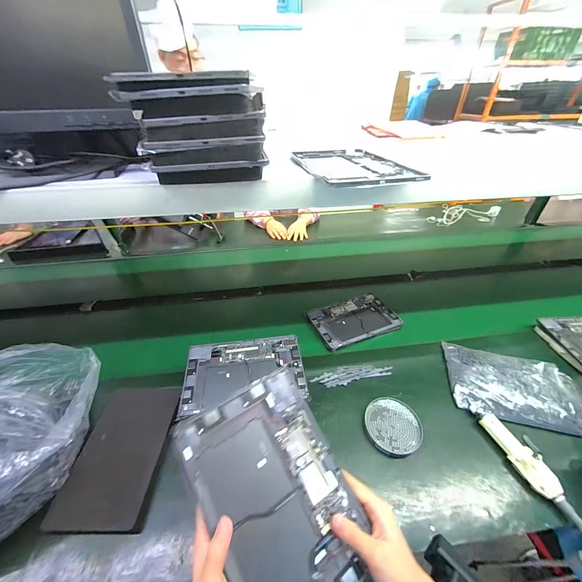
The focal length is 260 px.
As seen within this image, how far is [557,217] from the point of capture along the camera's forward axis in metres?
1.625

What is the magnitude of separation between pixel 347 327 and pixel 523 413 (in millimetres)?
418

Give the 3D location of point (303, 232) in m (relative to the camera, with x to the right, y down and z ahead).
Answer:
(0.061, -0.272, 1.225)

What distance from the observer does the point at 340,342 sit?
71.6 cm

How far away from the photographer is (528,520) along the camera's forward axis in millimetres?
440

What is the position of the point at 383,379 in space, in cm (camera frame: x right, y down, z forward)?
(22.8, 21.8, 64.2)

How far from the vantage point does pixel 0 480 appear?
34.8 cm

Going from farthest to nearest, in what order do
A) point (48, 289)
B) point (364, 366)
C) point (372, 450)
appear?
point (48, 289) > point (364, 366) > point (372, 450)

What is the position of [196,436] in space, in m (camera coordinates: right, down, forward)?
(-0.118, 0.180, 0.324)

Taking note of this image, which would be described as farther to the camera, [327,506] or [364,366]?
[364,366]

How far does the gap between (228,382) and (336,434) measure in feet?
0.820

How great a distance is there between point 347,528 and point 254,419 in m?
0.165

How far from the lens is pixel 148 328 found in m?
0.881

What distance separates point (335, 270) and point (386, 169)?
0.898 meters

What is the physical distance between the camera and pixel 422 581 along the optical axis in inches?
11.30

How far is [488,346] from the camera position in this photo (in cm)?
74.6

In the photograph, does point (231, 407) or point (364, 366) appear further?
point (364, 366)

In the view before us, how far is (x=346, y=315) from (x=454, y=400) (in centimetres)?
34.1

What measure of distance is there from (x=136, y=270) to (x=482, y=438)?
1.269 metres

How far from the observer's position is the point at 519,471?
0.485 metres

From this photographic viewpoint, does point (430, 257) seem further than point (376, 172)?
Yes

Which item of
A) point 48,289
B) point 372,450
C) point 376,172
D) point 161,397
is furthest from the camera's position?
point 48,289

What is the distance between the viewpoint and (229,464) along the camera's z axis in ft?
1.059
